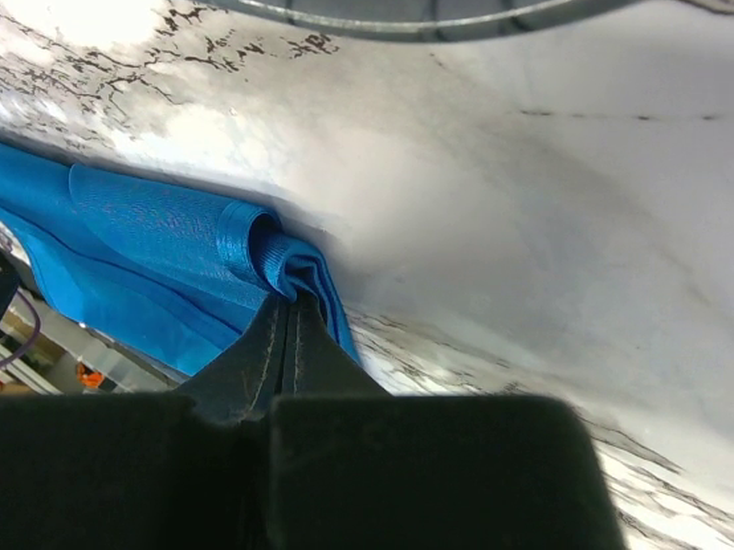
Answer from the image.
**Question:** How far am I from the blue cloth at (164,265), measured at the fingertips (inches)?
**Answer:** about 1.6 inches

